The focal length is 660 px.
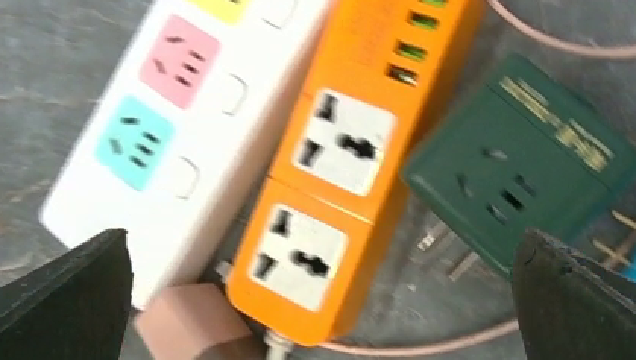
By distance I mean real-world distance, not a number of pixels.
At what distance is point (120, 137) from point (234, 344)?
0.348 ft

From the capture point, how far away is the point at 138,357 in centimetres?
32.4

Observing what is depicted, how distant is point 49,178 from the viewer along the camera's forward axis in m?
0.353

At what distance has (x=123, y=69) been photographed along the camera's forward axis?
301 mm

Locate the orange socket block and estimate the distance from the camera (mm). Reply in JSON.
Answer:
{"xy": [354, 143], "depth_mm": 255}

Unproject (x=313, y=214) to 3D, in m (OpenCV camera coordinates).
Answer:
(-0.002, 0.014, 0.260)

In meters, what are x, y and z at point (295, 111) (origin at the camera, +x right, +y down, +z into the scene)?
(-0.009, -0.028, 0.266)

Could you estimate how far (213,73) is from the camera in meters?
0.282

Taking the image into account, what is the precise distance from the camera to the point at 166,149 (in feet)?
0.948

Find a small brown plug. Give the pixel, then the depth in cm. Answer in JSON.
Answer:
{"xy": [196, 333], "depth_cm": 26.7}

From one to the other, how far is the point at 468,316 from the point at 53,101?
0.243 m

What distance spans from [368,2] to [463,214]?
0.317ft

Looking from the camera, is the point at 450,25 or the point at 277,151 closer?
the point at 450,25

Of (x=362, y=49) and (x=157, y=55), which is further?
(x=157, y=55)

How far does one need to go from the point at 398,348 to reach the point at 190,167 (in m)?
0.116

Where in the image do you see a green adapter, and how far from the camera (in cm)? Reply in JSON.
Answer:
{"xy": [519, 158], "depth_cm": 20.6}

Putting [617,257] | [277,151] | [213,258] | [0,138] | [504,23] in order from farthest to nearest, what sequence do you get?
[0,138], [213,258], [277,151], [504,23], [617,257]

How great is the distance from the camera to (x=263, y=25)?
0.274m

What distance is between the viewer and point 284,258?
10.39 inches

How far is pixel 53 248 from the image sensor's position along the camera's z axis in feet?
1.145
